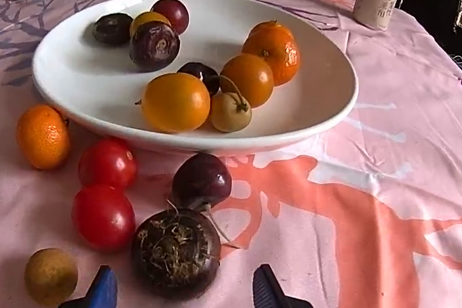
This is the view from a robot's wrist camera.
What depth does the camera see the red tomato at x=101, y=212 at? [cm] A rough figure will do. 14
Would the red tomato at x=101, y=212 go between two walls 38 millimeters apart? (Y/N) Y
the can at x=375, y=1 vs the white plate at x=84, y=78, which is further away can
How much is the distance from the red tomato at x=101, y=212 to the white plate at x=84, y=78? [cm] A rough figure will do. 14
